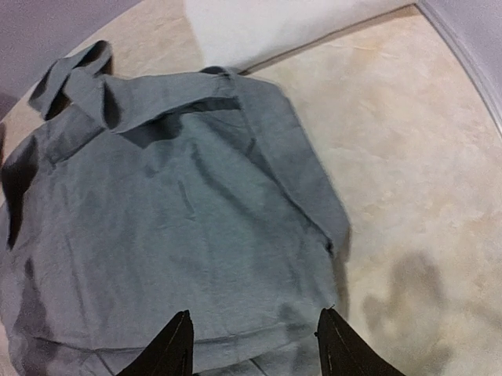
<question>distance gripper fingertips→the grey cloth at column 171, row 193? No need to be exact. Don't use digits.</question>
<answer>nineteen centimetres</answer>
